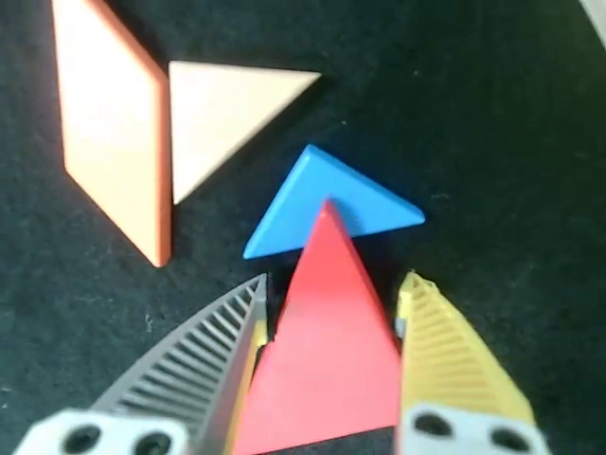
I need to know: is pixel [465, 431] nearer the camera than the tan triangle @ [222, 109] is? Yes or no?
yes
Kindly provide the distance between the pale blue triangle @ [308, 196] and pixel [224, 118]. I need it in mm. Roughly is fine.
28
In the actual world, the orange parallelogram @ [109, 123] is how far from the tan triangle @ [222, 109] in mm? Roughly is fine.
28
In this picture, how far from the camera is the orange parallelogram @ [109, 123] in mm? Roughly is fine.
105
